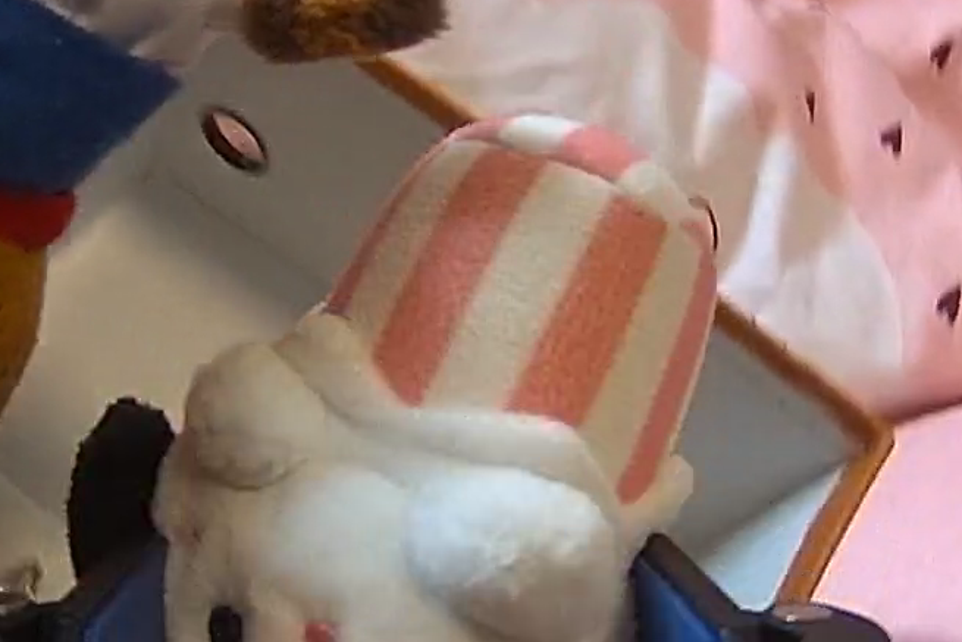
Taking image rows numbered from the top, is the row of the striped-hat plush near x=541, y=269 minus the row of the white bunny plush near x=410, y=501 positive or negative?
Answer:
negative
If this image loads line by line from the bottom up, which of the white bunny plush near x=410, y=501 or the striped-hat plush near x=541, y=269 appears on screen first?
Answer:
the white bunny plush
